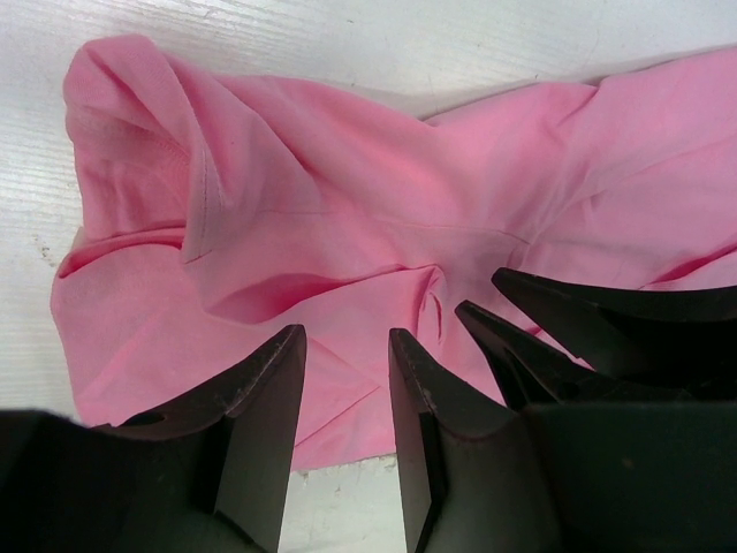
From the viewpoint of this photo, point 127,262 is 200 mm away.
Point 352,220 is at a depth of 233 mm.
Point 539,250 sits 296 mm from the camera.
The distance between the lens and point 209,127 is 178 mm.
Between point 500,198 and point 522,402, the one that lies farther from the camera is point 500,198.
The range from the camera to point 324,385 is 285 mm.
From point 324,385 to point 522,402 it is 124 mm.
